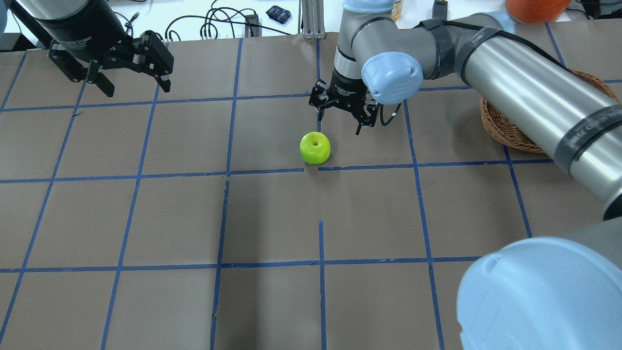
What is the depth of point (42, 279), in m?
0.805
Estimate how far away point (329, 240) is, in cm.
80.3
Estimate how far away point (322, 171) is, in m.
0.878
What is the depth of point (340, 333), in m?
0.719
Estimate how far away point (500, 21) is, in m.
0.476
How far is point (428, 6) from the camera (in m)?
1.209
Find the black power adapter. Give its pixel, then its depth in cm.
(253, 25), 117.9 cm
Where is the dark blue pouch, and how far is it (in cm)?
(281, 15), 121.0 cm
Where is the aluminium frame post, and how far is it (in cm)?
(313, 26), 102.3 cm
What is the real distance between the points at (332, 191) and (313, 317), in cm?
29.7
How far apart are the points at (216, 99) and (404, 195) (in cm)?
59.6
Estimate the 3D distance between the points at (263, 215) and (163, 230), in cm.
24.9
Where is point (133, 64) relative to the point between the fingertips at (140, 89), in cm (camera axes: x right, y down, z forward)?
2.9, -1.4, -7.5
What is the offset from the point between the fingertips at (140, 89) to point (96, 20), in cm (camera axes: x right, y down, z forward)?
2.5, -4.2, -14.9
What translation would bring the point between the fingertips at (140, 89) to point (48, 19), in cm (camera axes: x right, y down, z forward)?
-1.2, -3.2, -17.3
